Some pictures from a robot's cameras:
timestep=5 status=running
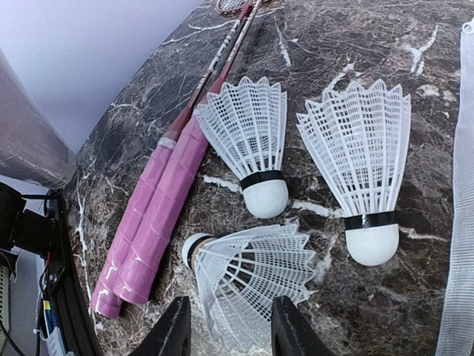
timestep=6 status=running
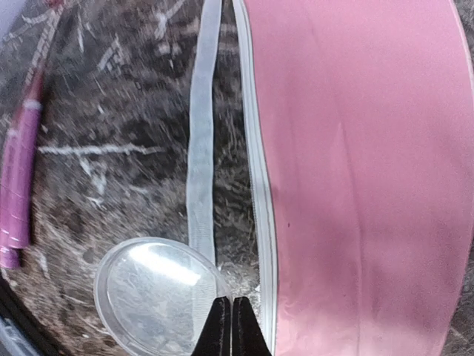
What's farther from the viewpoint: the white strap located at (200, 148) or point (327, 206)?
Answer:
white strap located at (200, 148)
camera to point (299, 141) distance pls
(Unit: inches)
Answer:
6
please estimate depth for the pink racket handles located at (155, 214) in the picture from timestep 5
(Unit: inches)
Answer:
7
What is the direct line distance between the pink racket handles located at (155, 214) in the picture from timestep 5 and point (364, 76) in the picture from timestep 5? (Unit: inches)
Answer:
7
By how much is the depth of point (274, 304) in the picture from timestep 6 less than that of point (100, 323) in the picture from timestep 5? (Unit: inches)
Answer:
2
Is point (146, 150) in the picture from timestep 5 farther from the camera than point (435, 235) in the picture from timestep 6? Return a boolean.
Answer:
true
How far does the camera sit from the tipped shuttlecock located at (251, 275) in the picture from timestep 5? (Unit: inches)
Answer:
6
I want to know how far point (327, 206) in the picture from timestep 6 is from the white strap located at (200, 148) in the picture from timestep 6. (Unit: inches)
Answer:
4
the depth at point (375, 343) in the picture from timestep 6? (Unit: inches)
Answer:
5
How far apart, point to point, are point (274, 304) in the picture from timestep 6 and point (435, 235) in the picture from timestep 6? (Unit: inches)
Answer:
5
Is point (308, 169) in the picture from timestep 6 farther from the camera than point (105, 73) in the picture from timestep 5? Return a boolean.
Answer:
false
